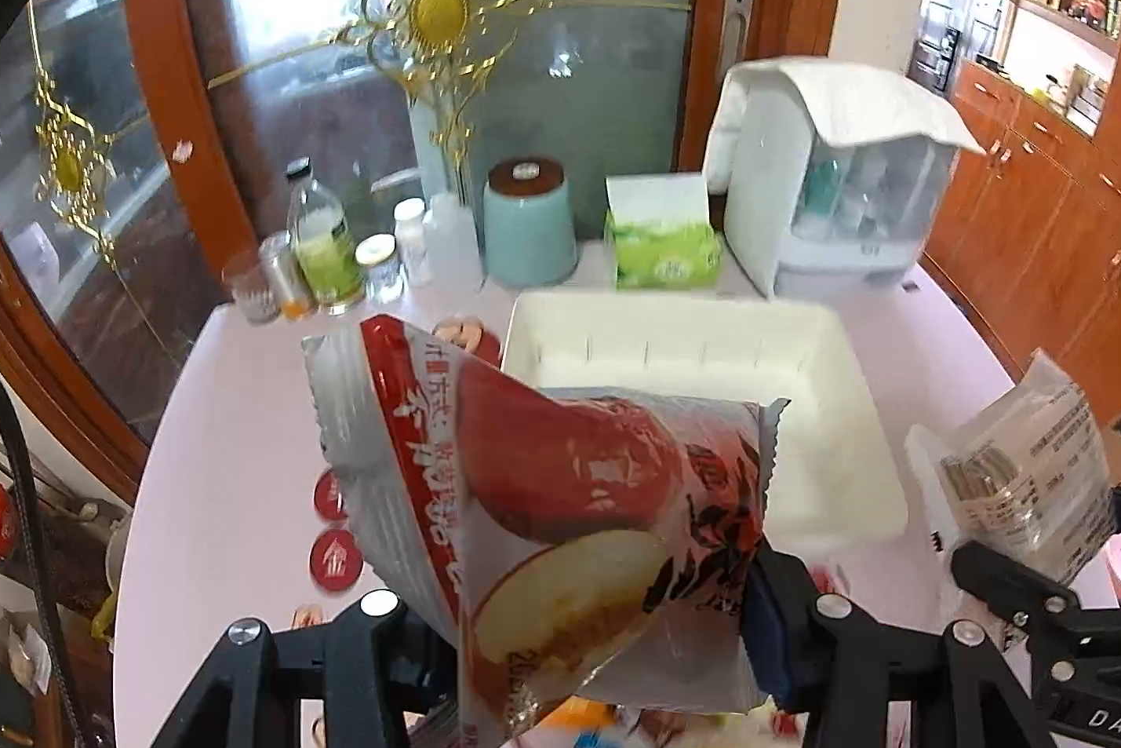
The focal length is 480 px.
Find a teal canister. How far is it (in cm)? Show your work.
Position in the image: (531, 246)
Endpoints: (484, 225), (572, 219)
Size in pixels = √((572 − 484)² + (225 − 219)²) = 88 px
Actual size ≈ 9.7 cm
Distance = focal length × actual size / size in pixels = 480 × 9.7 / 88 = 52.9 cm
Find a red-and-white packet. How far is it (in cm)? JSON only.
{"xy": [574, 536], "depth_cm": 7.3}
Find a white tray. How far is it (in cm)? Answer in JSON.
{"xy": [836, 494], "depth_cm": 39.3}
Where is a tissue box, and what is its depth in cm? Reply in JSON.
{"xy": [666, 246], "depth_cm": 52.5}
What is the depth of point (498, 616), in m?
0.068
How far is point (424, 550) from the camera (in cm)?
6.5
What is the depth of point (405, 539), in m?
0.065
